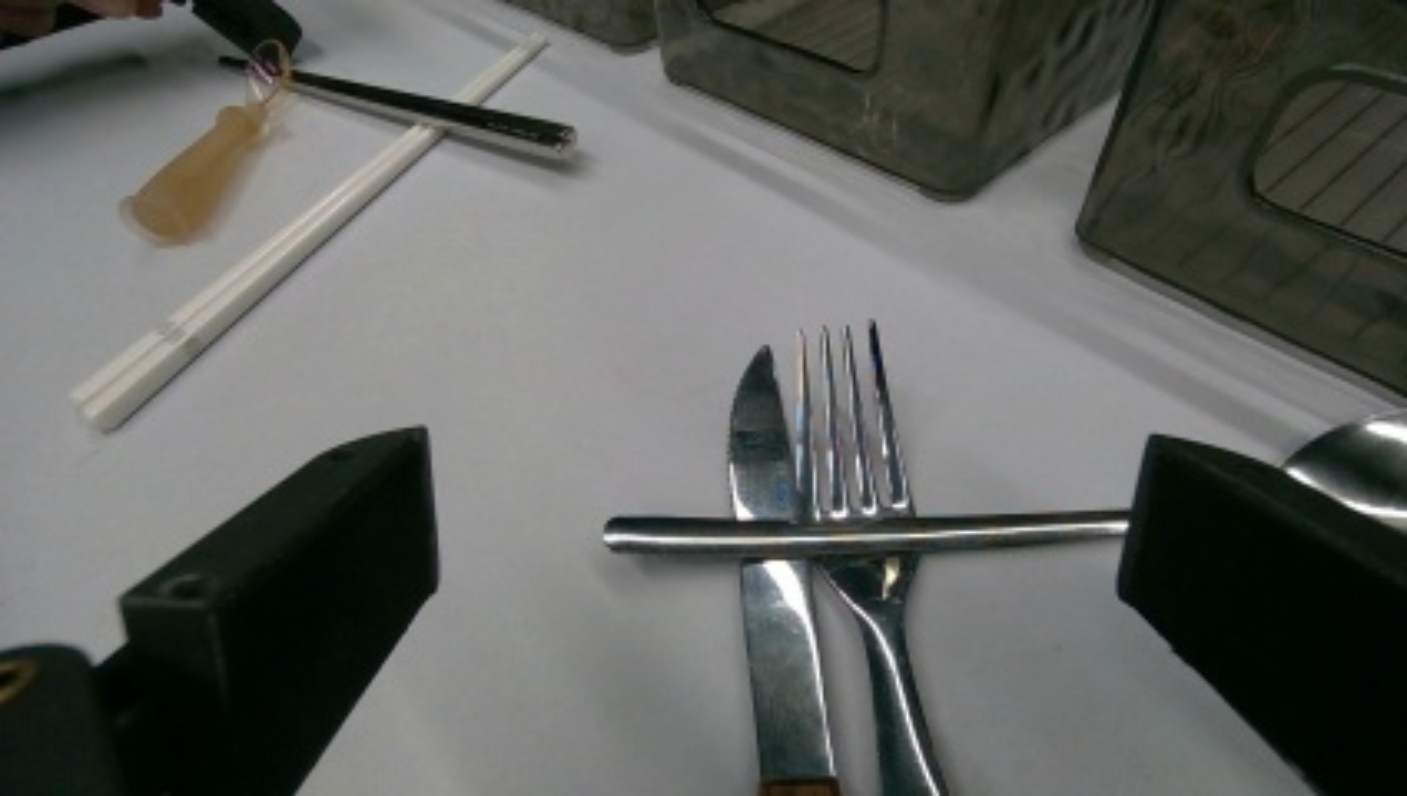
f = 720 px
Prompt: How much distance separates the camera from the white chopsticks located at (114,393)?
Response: Approx. 20.6 centimetres

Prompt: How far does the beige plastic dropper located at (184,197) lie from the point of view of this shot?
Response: Approx. 26.0 centimetres

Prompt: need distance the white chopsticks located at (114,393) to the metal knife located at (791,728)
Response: Approx. 21.0 centimetres

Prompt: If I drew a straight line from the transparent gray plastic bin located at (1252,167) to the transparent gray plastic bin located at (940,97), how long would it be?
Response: Approx. 8.0 centimetres

